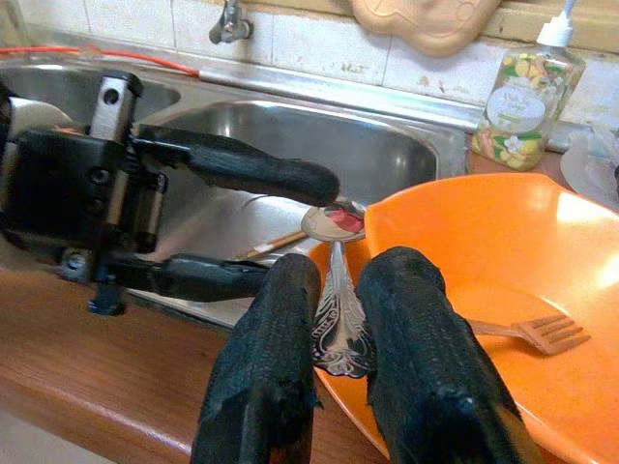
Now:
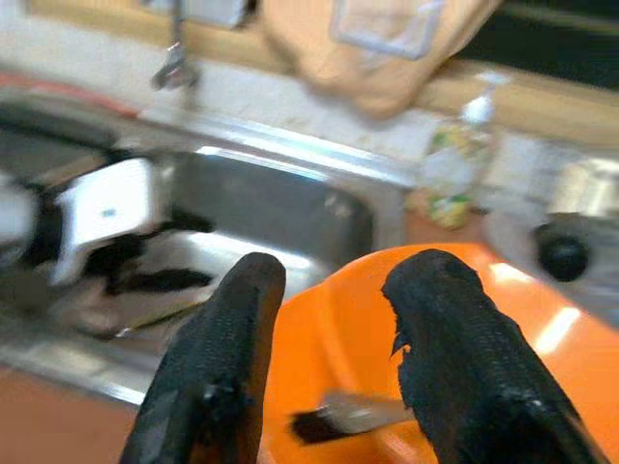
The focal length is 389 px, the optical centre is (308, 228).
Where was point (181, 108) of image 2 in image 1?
[239, 63]
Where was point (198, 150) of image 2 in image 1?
[256, 103]
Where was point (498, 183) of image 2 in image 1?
[581, 117]
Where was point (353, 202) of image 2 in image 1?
[412, 146]
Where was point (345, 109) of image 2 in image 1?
[404, 49]
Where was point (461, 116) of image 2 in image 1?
[534, 42]
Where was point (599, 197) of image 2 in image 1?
out of view
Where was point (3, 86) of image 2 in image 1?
[81, 56]
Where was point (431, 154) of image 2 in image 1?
[498, 89]
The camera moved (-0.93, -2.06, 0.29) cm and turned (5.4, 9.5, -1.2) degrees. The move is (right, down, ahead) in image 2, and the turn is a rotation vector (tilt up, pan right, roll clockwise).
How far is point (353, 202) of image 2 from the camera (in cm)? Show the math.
In image 1: (412, 146)
Lens distortion: small
Corrected for the turn = (412, 146) rotated by (-5.4, -9.5, 1.2) degrees = (345, 187)
Shift in y = 187 - 202 = -15 px
Pixels from centre = 187 - 228 = -41 px
Depth = (focal length * move down - pixels from centre * move ahead) / shift = (389 * (-2.06) - (-41) * 0.29) / (-15) = (-801.34 - (-11.89)) / (-15) = -789.45 / (-15) = 52.6 cm
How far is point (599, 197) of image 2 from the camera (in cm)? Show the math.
In image 1: out of view, so can't triangulate
Depth by eye: about 44.5 cm
